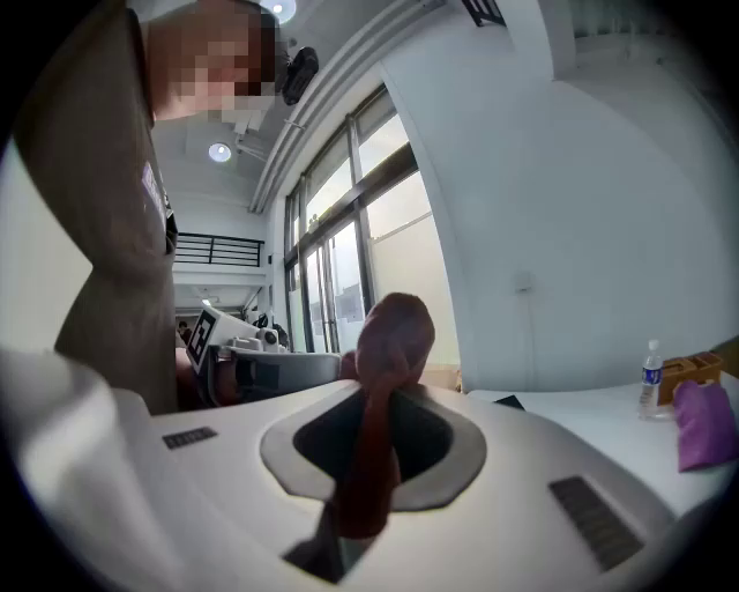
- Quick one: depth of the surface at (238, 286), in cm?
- 381.8 cm
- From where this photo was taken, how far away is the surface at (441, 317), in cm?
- 125.9 cm
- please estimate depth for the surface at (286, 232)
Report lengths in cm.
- 376.8 cm
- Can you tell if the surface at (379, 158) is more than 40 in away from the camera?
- yes
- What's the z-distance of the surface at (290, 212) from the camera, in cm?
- 380.4 cm
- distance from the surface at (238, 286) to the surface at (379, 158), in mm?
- 4300 mm
